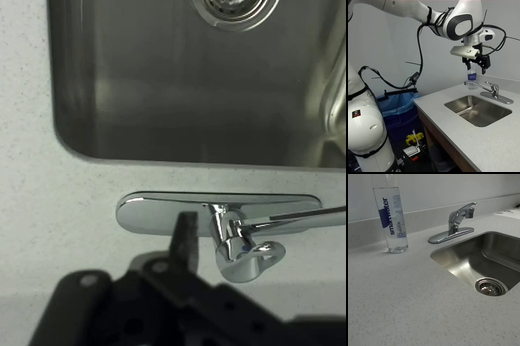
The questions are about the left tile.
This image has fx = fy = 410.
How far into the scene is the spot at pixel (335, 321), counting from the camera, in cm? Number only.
9.2
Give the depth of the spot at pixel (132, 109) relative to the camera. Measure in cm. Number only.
55.8
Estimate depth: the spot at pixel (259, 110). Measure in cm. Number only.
58.3
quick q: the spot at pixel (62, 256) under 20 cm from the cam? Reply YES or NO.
NO
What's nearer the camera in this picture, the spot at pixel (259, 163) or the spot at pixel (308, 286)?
spot at pixel (259, 163)
